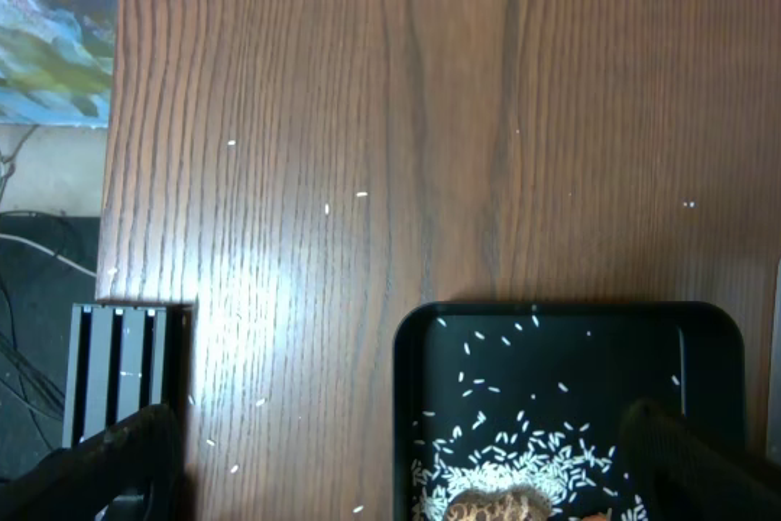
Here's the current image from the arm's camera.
Q1. which way to nudge the arm for the black tray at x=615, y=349, left or right
A1. right

Q2. would 26 centimeters of forward travel leave the gripper short of the black tray
Return a boolean.
A2. false

